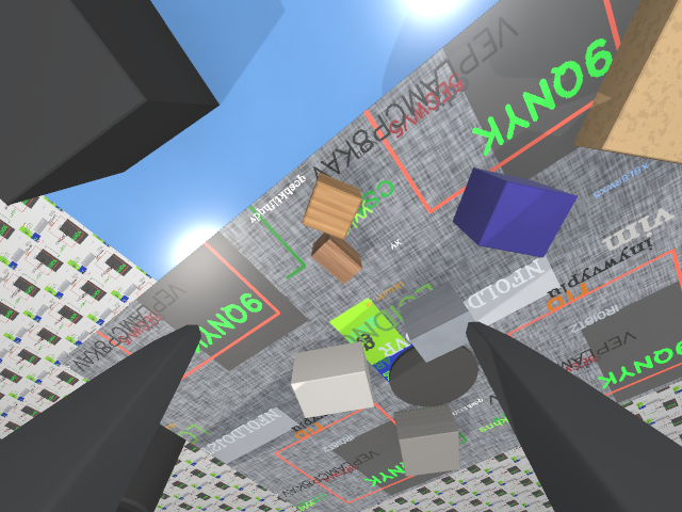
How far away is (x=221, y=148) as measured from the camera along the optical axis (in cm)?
20.9

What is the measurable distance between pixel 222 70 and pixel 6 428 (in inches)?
92.44

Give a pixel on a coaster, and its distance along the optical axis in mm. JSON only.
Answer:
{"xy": [433, 377], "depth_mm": 305}

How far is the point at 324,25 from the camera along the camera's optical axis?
0.589 feet

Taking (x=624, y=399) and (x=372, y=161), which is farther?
(x=624, y=399)

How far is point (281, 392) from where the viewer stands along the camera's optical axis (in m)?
0.316

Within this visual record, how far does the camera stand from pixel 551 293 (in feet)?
0.875

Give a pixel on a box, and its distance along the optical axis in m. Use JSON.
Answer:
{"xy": [87, 92], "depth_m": 0.118}

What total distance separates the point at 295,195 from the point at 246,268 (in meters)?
0.077

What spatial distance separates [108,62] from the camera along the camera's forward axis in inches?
4.47

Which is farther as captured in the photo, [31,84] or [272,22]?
[272,22]

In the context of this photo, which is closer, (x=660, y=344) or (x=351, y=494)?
(x=660, y=344)

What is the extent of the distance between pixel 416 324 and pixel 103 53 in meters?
0.240

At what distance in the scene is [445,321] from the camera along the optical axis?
22.5 cm

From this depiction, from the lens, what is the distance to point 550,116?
20.2 cm

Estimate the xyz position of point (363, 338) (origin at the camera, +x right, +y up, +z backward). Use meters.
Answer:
(0.022, -0.080, -0.286)

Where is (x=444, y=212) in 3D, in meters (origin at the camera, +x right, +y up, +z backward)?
(0.082, 0.034, -0.231)

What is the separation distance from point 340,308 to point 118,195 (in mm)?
198

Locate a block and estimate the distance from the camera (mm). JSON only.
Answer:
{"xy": [337, 257], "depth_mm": 219}

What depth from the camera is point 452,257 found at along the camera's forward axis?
0.248 m
